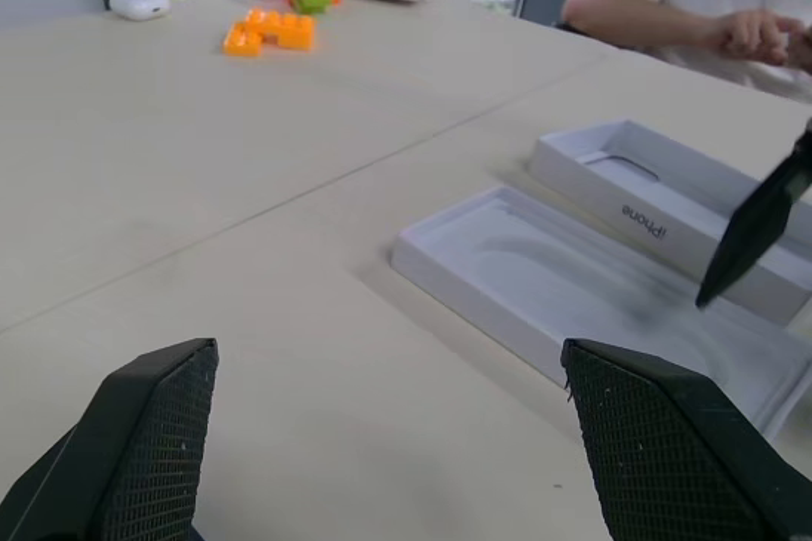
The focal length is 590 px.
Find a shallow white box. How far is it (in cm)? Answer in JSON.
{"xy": [537, 279], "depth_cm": 28.7}
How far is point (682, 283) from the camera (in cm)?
29.9
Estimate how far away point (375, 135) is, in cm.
39.7
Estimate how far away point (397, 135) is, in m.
0.40
